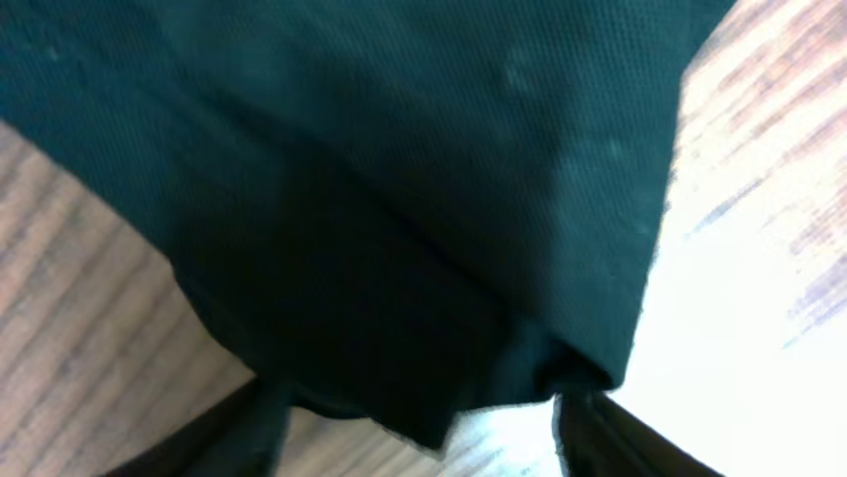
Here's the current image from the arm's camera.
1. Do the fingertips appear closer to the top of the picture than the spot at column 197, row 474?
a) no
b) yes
b
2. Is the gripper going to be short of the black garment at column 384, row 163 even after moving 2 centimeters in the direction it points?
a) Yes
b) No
b
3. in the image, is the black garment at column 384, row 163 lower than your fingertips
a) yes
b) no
b
